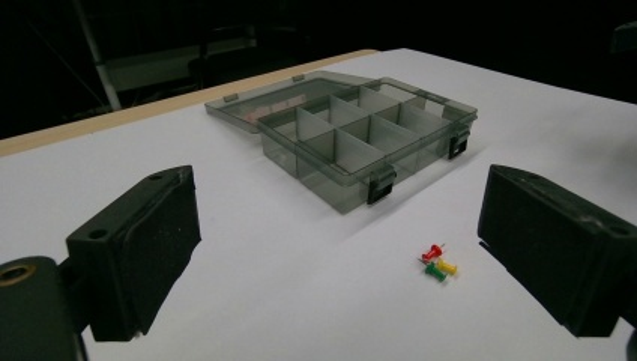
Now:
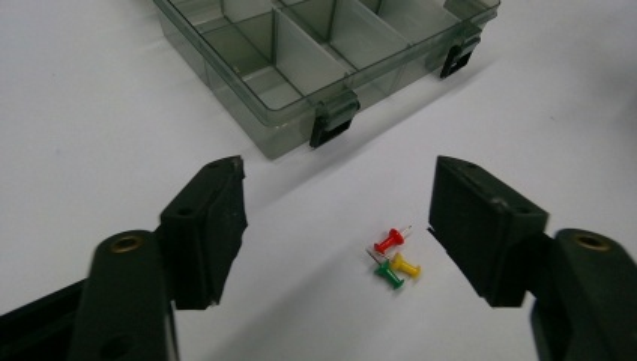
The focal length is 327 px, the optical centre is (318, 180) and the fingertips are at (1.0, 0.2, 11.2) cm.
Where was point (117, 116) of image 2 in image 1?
[241, 198]
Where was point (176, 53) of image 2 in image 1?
[272, 162]
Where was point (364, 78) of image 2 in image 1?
[396, 157]
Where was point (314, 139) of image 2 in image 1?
[370, 198]
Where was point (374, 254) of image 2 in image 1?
[423, 260]
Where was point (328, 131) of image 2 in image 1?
[379, 190]
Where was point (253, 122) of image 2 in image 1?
[330, 190]
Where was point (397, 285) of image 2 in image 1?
[442, 277]
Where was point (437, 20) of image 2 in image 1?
[437, 124]
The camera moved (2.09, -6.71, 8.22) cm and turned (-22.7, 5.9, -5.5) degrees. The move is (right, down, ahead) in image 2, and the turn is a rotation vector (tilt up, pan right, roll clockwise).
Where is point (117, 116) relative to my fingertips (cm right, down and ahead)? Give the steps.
Same point in image 1: (241, 198)
Lens distortion: small
Without the rotation = (241, 198) rotated by (22.7, -5.9, 5.5) degrees = (203, 52)
Parallax in x = 203 - 117 = 86 px
Pixels from centre = 203 - 318 = -115 px
Depth = (focal length * move right - pixels from centre * move ahead) / parallax = (327 * 2.09 - (-115) * 8.22) / 86 = (683.43 - (-945.3)) / 86 = 1628.73 / 86 = 18.9 cm
Right of the camera = (x - centre x) * depth / focal length = (117 - 318) * 18.9 / 327 = -11.6 cm
Down from the camera = (y - centre y) * depth / focal length = (116 - 180) * 18.9 / 327 = -3.7 cm
Offset = (right, down, depth) - fingertips = (-11.6, -3.7, 18.9) - (1.0, 0.2, 11.2) = (-12.6, -3.9, 7.7) cm
Is that point where the fingertips would close? no
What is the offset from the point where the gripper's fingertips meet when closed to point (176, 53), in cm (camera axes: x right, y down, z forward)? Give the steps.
Same point in image 1: (272, 162)
Lens distortion: small
Without the rotation = (272, 162) rotated by (22.7, -5.9, 5.5) degrees = (238, 13)
Parallax in x = 238 - 176 = 62 px
Pixels from centre = 238 - 318 = -80 px
Depth = (focal length * move right - pixels from centre * move ahead) / parallax = (327 * 2.09 - (-80) * 8.22) / 62 = (683.43 - (-657.6)) / 62 = 1341.03 / 62 = 21.6 cm
Right of the camera: about -9.5 cm
Down from the camera: about -8.5 cm
Offset = (right, down, depth) - fingertips = (-9.5, -8.5, 21.6) - (1.0, 0.2, 11.2) = (-10.5, -8.7, 10.4) cm
Is that point where the fingertips would close? no
